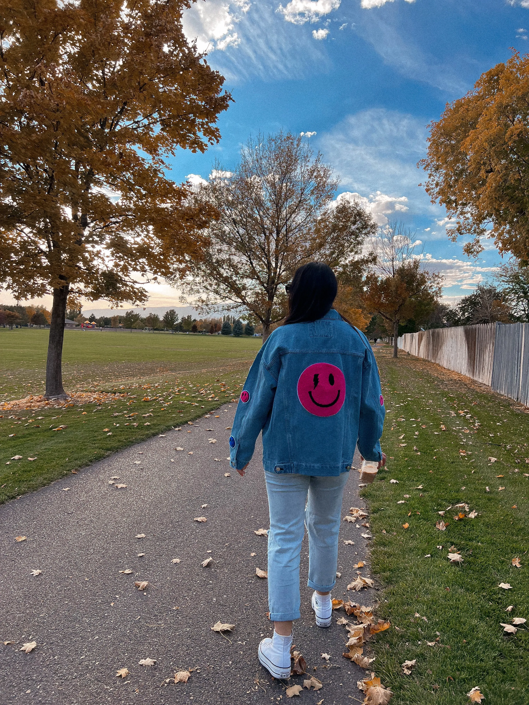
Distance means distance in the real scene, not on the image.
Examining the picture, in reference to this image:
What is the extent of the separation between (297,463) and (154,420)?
596 cm

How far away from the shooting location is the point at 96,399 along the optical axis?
9.59m

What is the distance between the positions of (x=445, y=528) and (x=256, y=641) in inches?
88.2

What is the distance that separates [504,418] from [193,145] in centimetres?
925

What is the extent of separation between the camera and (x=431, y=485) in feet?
15.4

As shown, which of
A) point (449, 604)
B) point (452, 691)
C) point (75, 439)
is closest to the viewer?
point (452, 691)

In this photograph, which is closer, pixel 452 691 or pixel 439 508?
pixel 452 691

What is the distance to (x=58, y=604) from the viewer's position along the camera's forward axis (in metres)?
2.56

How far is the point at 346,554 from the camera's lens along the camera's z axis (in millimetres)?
3236

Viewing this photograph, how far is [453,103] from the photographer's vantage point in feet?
41.8

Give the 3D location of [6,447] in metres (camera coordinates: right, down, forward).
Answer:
(-3.85, 1.42, 5.79)

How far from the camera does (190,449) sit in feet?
19.6

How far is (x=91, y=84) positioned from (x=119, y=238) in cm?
318

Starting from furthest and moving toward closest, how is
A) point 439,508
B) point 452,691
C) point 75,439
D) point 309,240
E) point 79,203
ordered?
point 309,240, point 79,203, point 75,439, point 439,508, point 452,691

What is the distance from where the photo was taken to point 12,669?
2055mm

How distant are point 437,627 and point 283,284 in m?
13.5

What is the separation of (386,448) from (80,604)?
490 centimetres

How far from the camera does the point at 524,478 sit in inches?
200

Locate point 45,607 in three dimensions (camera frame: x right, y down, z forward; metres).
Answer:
(-1.43, 1.66, 2.52)

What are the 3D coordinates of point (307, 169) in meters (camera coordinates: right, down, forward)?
(1.83, -7.83, 16.59)

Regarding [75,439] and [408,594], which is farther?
[75,439]

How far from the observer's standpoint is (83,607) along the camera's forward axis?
2.53m

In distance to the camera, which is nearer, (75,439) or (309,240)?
(75,439)
